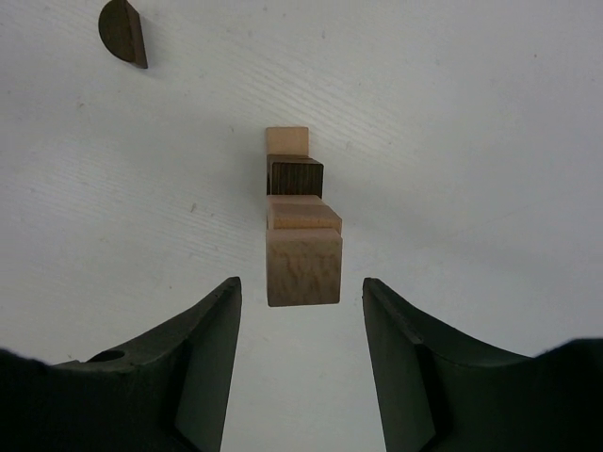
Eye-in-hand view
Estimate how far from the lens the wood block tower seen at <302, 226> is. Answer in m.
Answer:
That's 0.157 meters.
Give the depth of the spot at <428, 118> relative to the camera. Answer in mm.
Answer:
About 287 millimeters from the camera.
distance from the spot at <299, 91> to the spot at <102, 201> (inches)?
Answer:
roughly 6.5 inches
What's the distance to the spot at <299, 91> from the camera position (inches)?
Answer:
It's about 10.5 inches away.
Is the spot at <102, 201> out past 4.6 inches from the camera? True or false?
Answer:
True.
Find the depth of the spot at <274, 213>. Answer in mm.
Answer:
About 160 millimeters.
